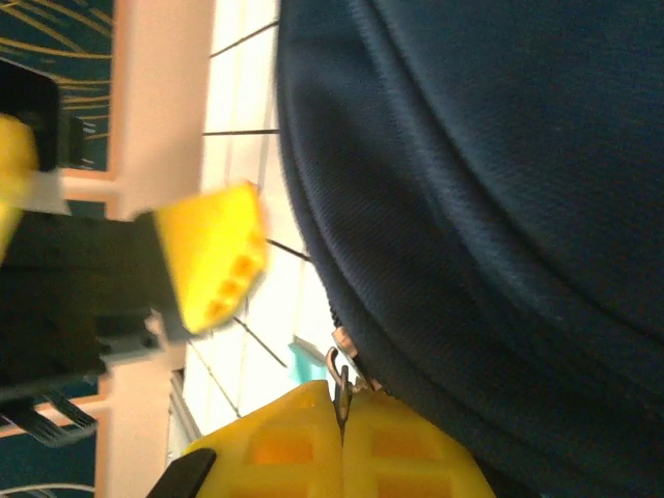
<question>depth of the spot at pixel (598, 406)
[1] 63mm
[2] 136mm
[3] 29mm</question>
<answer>[1]</answer>
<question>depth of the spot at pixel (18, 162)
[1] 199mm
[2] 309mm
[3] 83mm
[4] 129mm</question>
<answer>[3]</answer>
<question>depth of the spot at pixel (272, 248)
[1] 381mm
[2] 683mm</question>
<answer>[1]</answer>
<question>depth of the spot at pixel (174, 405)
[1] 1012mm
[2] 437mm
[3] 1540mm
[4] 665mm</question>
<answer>[4]</answer>
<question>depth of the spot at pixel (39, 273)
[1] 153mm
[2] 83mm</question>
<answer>[1]</answer>
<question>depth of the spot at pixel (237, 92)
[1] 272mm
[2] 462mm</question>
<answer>[2]</answer>
